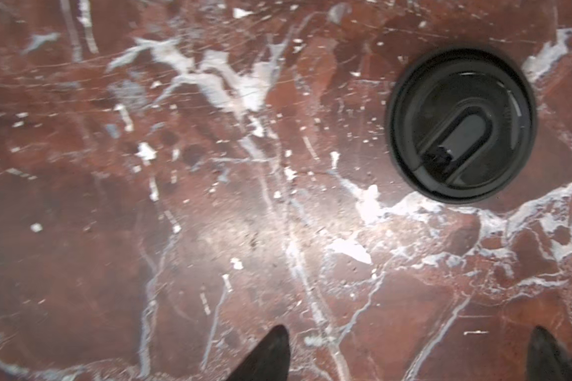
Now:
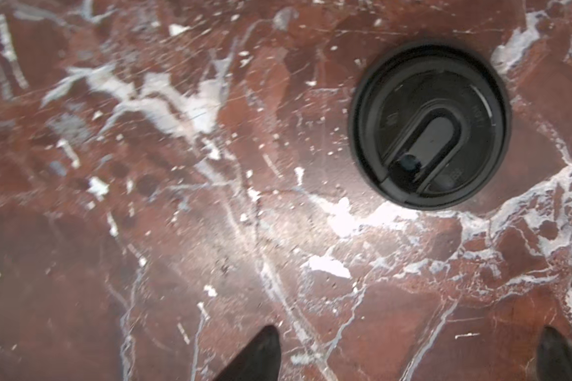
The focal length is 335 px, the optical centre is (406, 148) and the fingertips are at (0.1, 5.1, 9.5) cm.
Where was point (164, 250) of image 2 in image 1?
[198, 219]
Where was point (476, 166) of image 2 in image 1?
[502, 165]
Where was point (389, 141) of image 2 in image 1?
[424, 132]
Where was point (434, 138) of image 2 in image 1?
[466, 134]
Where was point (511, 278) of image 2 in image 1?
[522, 279]
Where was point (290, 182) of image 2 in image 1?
[325, 165]
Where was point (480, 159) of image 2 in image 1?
[506, 158]
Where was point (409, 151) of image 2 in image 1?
[442, 143]
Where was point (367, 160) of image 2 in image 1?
[400, 151]
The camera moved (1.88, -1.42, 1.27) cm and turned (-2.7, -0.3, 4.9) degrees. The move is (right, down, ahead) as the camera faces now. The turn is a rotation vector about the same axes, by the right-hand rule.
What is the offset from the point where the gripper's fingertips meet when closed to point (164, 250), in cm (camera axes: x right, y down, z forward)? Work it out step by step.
Match in image 1: (198, 219)
Lens distortion: small
Corrected for the turn = (198, 219) rotated by (2.7, 0.3, -4.9) degrees = (209, 220)
Shift in x = 209 - 164 = 45 px
Pixels from centre = 209 - 406 = -197 px
Depth = (focal length * move right - pixels from centre * move ahead) / shift = (335 * 1.88 - (-197) * 1.27) / 45 = (629.8 - (-250.19)) / 45 = 879.99 / 45 = 19.6 cm
Right of the camera ~ -14.2 cm
Down from the camera ~ 5.5 cm
Offset = (right, down, depth) - fingertips = (-14.2, 5.5, 19.6) - (0.1, 5.1, 9.5) = (-14.3, 0.4, 10.1) cm
Would closing now pinch that exact spot? no
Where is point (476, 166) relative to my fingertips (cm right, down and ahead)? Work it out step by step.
Match in image 1: (502, 165)
Lens distortion: small
Corrected for the turn = (502, 165) rotated by (2.7, 0.3, -4.9) degrees = (504, 141)
Shift in x = 504 - 476 = 28 px
Pixels from centre = 504 - 406 = 98 px
Depth = (focal length * move right - pixels from centre * move ahead) / shift = (335 * 1.88 - 98 * 1.27) / 28 = (629.8 - 124.46) / 28 = 505.34 / 28 = 18.0 cm
Right of the camera = (x - centre x) * depth / focal length = (476 - 406) * 18.0 / 335 = 3.8 cm
Down from the camera = (y - centre y) * depth / focal length = (166 - 148) * 18.0 / 335 = 1.0 cm
Offset = (right, down, depth) - fingertips = (3.8, 1.0, 18.0) - (0.1, 5.1, 9.5) = (3.7, -4.1, 8.5) cm
Would closing now pinch that exact spot? no
